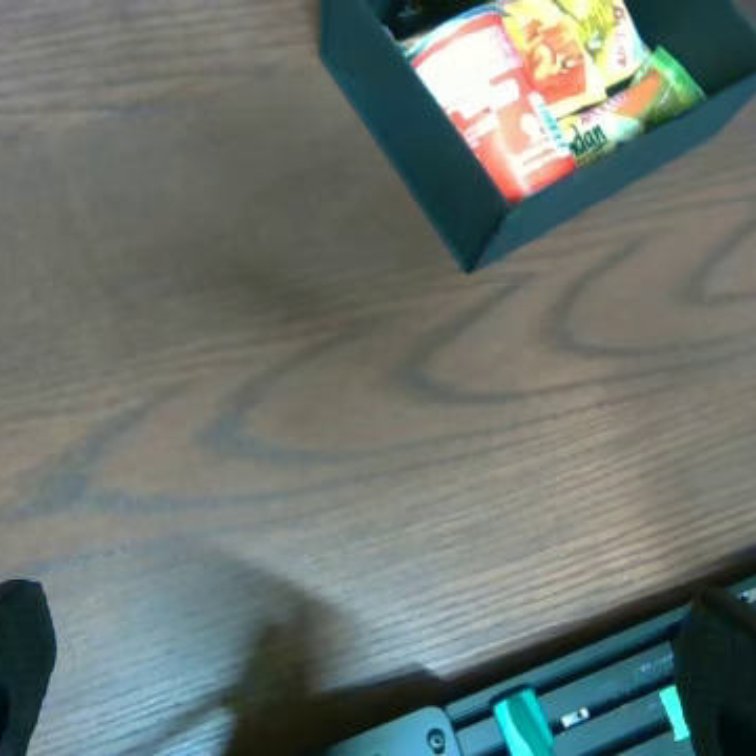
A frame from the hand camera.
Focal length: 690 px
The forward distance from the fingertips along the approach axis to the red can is 35 cm.
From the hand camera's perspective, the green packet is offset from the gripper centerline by 5 cm up.
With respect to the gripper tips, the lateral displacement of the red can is 6 cm to the right.
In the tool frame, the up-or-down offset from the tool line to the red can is 6 cm up.
